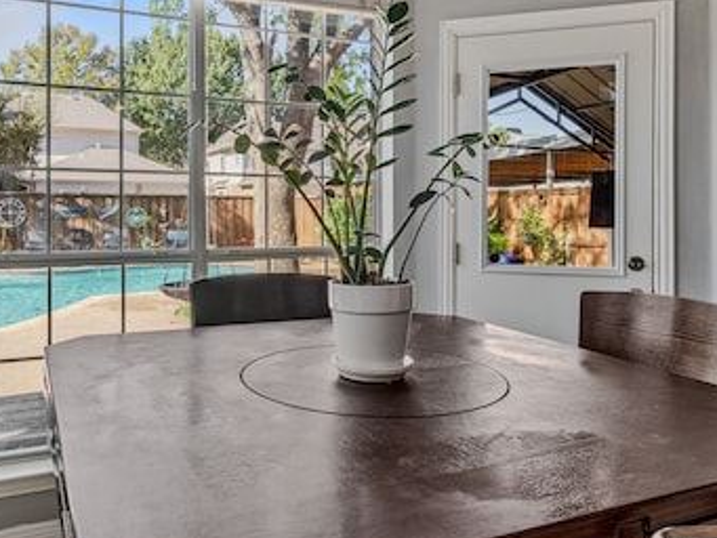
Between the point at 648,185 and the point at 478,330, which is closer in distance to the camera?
the point at 478,330

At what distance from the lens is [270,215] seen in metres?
2.93

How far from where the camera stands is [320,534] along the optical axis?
73cm

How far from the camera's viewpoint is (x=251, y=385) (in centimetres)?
130

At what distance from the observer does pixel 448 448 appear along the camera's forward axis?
100cm

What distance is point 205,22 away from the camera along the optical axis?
2.67 m

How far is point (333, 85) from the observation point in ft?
4.17

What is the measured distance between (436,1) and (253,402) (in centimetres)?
241

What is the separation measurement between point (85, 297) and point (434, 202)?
1.48 meters

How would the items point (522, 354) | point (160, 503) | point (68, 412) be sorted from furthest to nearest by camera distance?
point (522, 354), point (68, 412), point (160, 503)

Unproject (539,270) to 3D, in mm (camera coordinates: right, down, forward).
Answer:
(754, -4, 3095)

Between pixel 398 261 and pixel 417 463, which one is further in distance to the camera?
pixel 398 261

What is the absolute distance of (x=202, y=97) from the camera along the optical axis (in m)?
2.69

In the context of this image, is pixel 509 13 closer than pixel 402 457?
No

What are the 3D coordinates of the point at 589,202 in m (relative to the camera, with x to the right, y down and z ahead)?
(0.95, -0.28, 3.04)

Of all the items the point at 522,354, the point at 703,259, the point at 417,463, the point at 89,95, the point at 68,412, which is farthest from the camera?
the point at 703,259

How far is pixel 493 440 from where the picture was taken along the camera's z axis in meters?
1.03

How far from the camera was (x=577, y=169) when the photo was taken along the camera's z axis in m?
3.04

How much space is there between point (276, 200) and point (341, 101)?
1.64m

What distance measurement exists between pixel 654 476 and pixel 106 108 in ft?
7.19

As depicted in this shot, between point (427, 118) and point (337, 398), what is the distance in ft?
7.07

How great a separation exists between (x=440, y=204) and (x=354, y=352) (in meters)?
1.87

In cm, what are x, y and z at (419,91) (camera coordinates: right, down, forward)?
(27, -80, 314)
